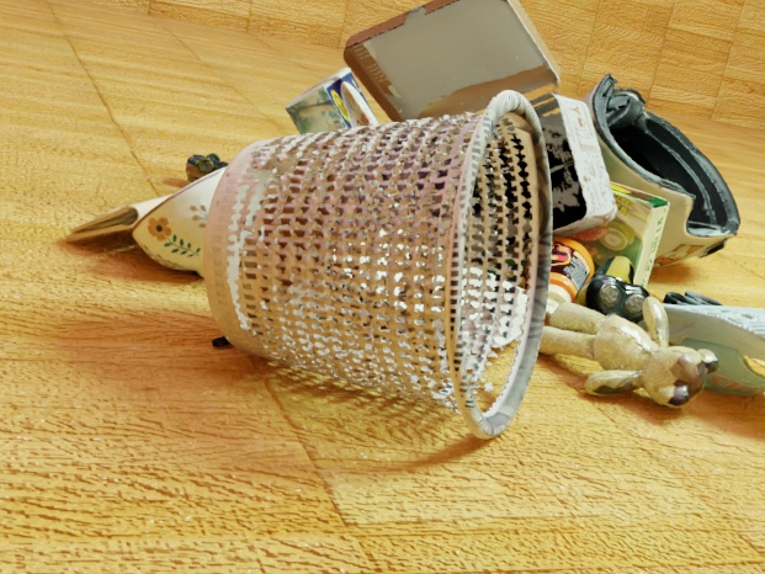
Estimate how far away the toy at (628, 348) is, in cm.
90.4
